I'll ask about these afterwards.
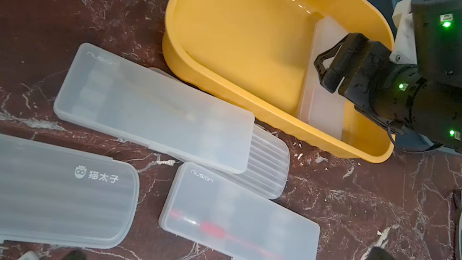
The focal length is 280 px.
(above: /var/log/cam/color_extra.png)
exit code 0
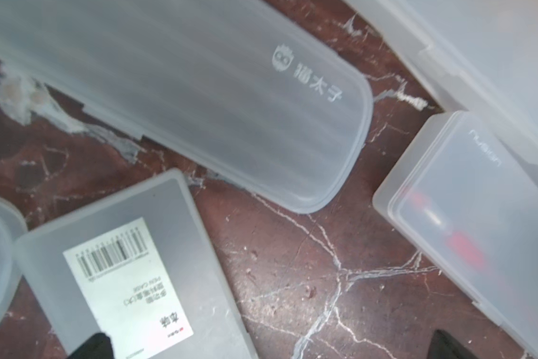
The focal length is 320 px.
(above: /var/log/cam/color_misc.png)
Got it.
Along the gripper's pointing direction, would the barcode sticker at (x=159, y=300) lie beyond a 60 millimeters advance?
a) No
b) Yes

a)

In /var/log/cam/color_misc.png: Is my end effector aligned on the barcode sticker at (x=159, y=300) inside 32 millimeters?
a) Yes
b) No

b)

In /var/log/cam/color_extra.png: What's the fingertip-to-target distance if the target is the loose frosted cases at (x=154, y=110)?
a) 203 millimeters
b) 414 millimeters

a)

